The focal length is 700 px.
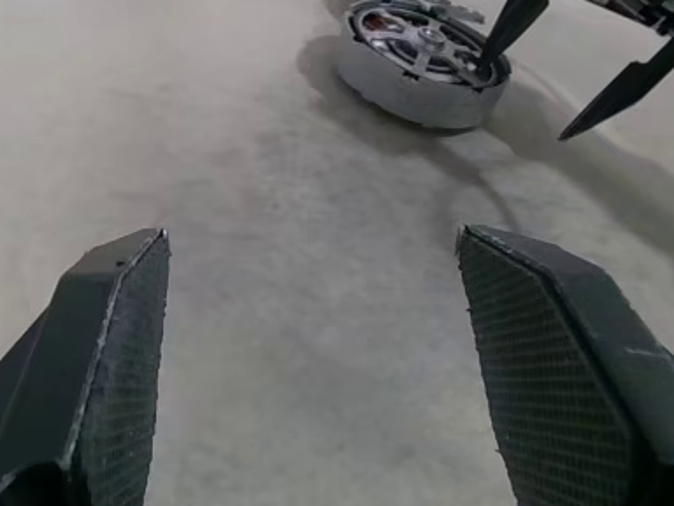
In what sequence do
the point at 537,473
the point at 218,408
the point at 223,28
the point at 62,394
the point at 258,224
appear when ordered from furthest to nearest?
the point at 223,28 → the point at 258,224 → the point at 218,408 → the point at 537,473 → the point at 62,394

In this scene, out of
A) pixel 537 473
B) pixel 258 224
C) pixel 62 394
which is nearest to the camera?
pixel 62 394

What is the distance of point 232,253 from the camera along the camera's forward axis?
236mm

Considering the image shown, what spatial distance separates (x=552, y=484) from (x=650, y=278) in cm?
25.1

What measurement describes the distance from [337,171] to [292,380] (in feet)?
0.370

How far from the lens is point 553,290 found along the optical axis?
80mm

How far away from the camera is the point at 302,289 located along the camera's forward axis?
0.234 meters

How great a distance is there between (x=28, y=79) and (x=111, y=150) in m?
0.055

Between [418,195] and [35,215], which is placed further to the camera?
[418,195]

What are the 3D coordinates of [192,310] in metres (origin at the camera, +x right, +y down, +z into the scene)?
(-0.045, 0.018, 0.212)

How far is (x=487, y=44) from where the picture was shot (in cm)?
35.0

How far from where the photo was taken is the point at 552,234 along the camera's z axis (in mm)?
308

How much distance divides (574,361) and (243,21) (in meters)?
0.332

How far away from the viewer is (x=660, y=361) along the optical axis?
0.071 metres

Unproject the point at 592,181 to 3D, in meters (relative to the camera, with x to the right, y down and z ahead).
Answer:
(0.124, -0.035, 0.354)

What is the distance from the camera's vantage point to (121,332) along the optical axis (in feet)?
0.247

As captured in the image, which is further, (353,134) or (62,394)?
(353,134)

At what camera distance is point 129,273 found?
0.263 feet

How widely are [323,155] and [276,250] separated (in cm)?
6.9

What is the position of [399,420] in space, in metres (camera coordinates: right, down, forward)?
(0.017, 0.048, 0.207)

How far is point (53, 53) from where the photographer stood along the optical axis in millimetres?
290

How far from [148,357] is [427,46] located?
291 millimetres

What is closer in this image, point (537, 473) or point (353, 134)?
point (537, 473)
